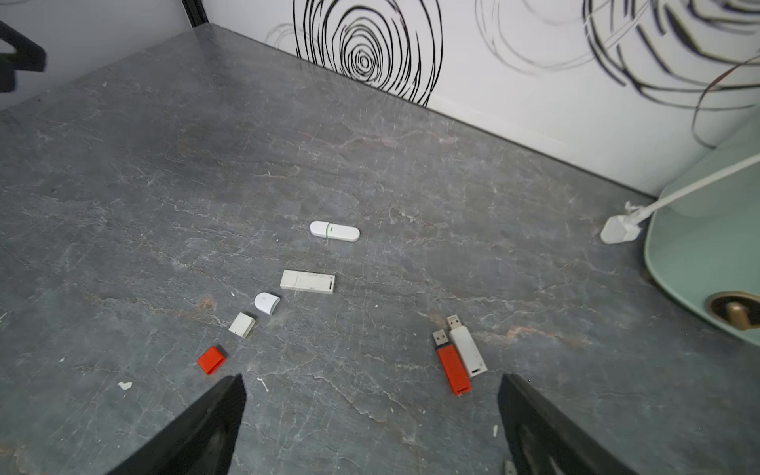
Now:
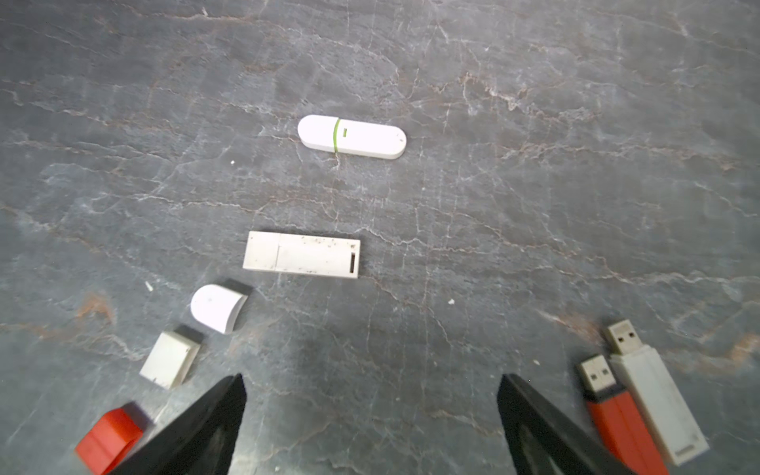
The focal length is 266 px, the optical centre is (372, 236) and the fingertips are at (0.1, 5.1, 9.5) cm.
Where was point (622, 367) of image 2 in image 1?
[451, 335]
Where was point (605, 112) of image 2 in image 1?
[455, 224]
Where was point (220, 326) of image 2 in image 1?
[267, 310]
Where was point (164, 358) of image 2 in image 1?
[241, 323]
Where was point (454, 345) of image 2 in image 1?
[376, 325]
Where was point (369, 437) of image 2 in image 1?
[332, 365]
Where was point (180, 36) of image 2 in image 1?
[256, 183]
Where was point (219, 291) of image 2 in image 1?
[268, 295]
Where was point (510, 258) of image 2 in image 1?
[405, 287]
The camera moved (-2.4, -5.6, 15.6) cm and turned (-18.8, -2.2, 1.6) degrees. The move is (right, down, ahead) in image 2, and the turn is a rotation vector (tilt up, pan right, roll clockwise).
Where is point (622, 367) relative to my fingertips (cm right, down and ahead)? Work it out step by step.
In image 1: (451, 335)
Lens distortion: small
Without the rotation = (451, 335) rotated by (18.8, 2.2, -1.6) degrees = (458, 242)
Shift in x = 458 − 622 = -164 px
Pixels from centre = 458 − 372 = 86 px
Depth = (focal length × move right − pixels from centre × move ahead) / shift = (266 × (-2.4) − 86 × 15.6) / (-164) = (-638.4 − 1341.6) / (-164) = -1980 / (-164) = 12.1 cm
Right of the camera ≈ 11.4 cm
Down from the camera ≈ 5.6 cm
Offset = (right, down, depth) − fingertips = (11.4, 5.6, 12.1) − (0.1, 5.1, 9.5) = (11.3, 0.5, 2.6) cm
Between the fingers? no
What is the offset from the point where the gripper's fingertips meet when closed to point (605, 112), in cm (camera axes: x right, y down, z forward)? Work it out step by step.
In image 1: (455, 224)
Lens distortion: small
Without the rotation = (455, 224) rotated by (18.8, 2.2, -1.6) degrees = (471, 128)
Shift in x = 471 − 605 = -134 px
Pixels from centre = 471 − 372 = 99 px
Depth = (focal length × move right − pixels from centre × move ahead) / shift = (266 × (-2.4) − 99 × 15.6) / (-134) = (-638.4 − 1544.4) / (-134) = -2182.8 / (-134) = 16.3 cm
Right of the camera ≈ 14.3 cm
Down from the camera ≈ -7.1 cm
Offset = (right, down, depth) − fingertips = (14.3, -7.1, 16.3) − (0.1, 5.1, 9.5) = (14.2, -12.2, 6.8) cm
Between the fingers? no
